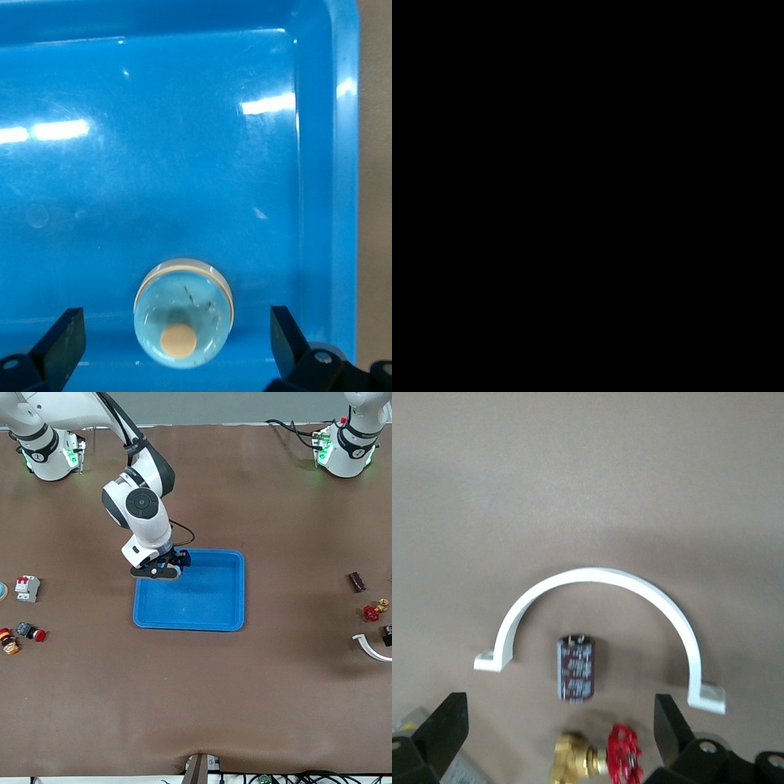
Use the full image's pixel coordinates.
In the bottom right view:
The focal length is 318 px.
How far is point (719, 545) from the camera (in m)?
0.225
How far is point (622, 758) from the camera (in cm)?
23.2
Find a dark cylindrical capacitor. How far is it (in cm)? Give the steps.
Location: (577, 669)
Edges: (576, 634), (576, 703)
Size in pixels = 703 - 634 = 69 px
Real size: about 5.3 cm
Depth = focal length * real size / size in pixels = 318 * 5.3 / 69 = 24.4 cm
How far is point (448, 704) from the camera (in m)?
0.136
